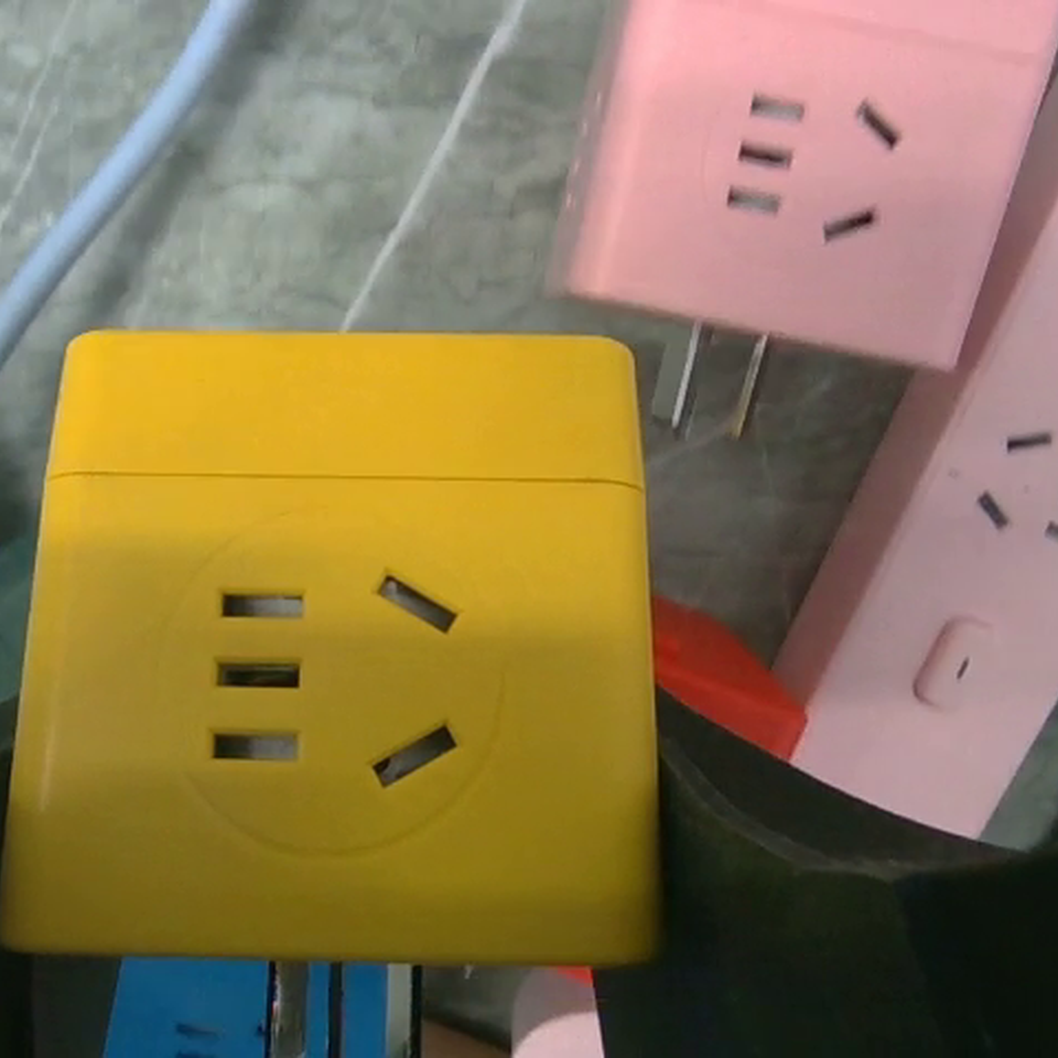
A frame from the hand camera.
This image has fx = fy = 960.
- Were the photo reflected across its horizontal midline, where would the yellow cube socket end up, left or right?
A. right B. left
- B.
- Sweeping across the picture rightward, which of the pink cube adapter or the yellow cube socket gets touched first?
A. the pink cube adapter B. the yellow cube socket
- B.
- Pulled directly away from the camera, would the yellow cube socket lead the way ahead of the blue cube @ 184,1017?
A. no B. yes
- A.
- Suppose something hits the pink cube adapter on the side next to the blue cube @ 184,1017. Does the pink cube adapter move right or left in the image?
A. left B. right
- B.
- In a depth map from this camera where larger values mean farther, would the blue cube @ 184,1017 have a smaller value than the yellow cube socket?
A. no B. yes
- A.
- If a horizontal line swept up the image from its bottom edge, which would it touch first, the yellow cube socket or the pink cube adapter?
A. the yellow cube socket B. the pink cube adapter
- A.
